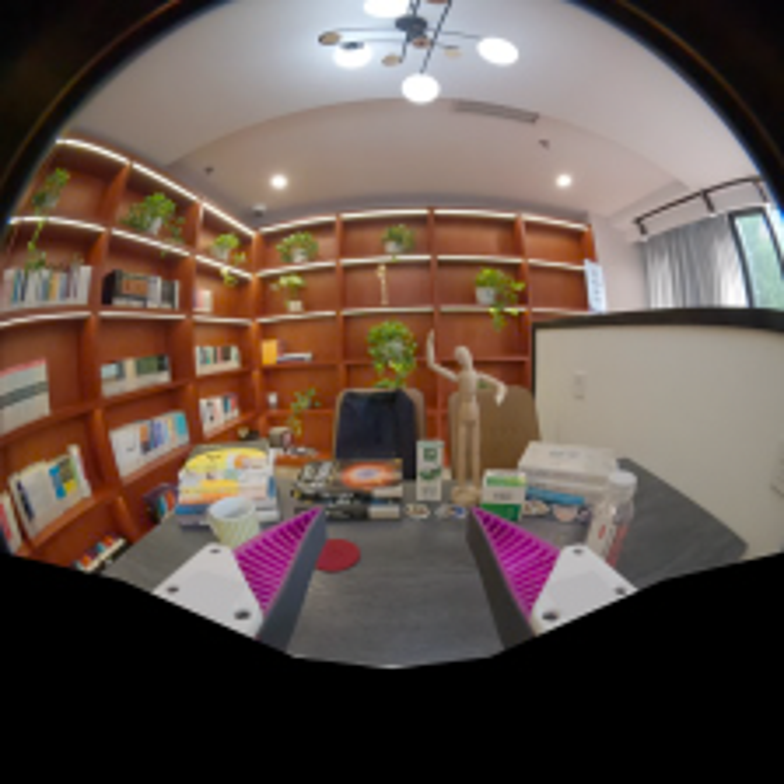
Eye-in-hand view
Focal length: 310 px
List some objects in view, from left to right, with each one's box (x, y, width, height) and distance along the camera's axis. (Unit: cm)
- wooden bookshelf: [0, 140, 595, 427]; 252.4 cm
- white patterned cup: [206, 497, 53, 53]; 37.7 cm
- green potted plant: [210, 234, 32, 28]; 194.2 cm
- green potted plant: [273, 273, 31, 39]; 250.7 cm
- green potted plant: [276, 231, 42, 31]; 233.8 cm
- green potted plant: [287, 388, 35, 50]; 258.6 cm
- book: [290, 458, 112, 42]; 65.1 cm
- red round coaster: [315, 539, 45, 31]; 44.6 cm
- green potted plant: [368, 322, 48, 66]; 241.4 cm
- green potted plant: [382, 224, 31, 32]; 231.9 cm
- green white box: [416, 441, 28, 59]; 60.8 cm
- wooden mannequin figure: [427, 329, 81, 179]; 61.3 cm
- green potted plant: [476, 266, 49, 63]; 230.7 cm
- green white box: [480, 469, 45, 39]; 52.4 cm
- clear plastic bottle: [584, 469, 53, 95]; 25.3 cm

